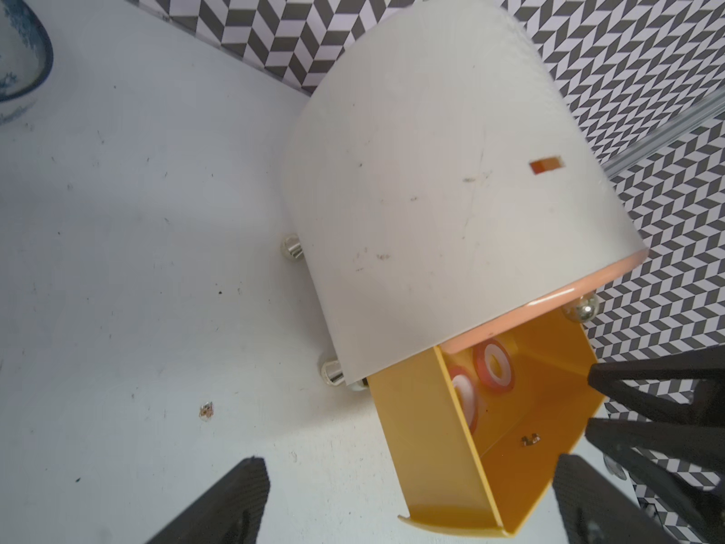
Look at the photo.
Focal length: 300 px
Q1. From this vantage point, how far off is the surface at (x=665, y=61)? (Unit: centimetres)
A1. ~49 centimetres

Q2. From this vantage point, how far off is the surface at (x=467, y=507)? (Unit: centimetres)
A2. ~15 centimetres

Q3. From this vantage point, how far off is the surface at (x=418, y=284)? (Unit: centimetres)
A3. ~16 centimetres

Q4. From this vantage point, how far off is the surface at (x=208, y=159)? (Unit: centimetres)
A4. ~32 centimetres

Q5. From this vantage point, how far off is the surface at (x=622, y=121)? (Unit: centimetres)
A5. ~59 centimetres

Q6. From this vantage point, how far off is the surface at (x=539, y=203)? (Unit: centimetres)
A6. ~14 centimetres

